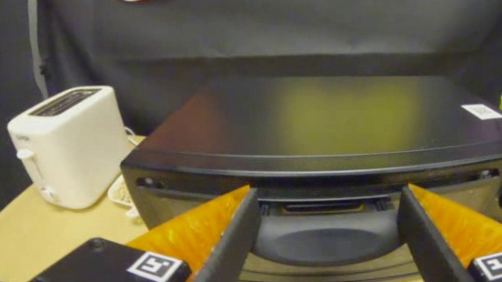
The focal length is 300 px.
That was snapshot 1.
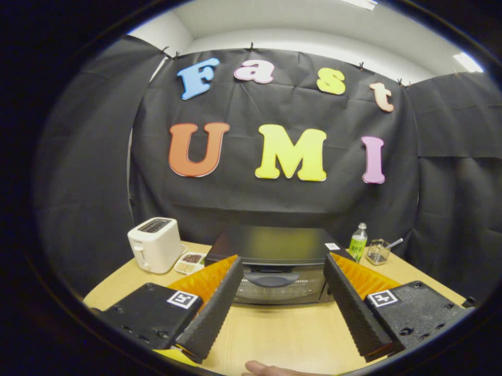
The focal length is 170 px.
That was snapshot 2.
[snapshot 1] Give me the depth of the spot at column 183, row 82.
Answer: 0.628 metres
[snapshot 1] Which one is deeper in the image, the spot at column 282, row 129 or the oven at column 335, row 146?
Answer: the spot at column 282, row 129
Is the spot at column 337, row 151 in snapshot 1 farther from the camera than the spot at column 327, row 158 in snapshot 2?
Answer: nope
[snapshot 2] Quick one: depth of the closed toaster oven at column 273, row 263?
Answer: 0.297 metres
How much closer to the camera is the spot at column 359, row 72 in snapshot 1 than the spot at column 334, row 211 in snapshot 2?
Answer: 0.170 metres
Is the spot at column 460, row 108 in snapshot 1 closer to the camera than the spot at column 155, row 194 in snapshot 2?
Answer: yep
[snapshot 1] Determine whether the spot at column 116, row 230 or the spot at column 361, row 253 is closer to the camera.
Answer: the spot at column 361, row 253
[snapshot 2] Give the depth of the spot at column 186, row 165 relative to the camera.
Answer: 0.769 metres
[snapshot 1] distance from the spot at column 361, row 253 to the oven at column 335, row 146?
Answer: 0.086 metres
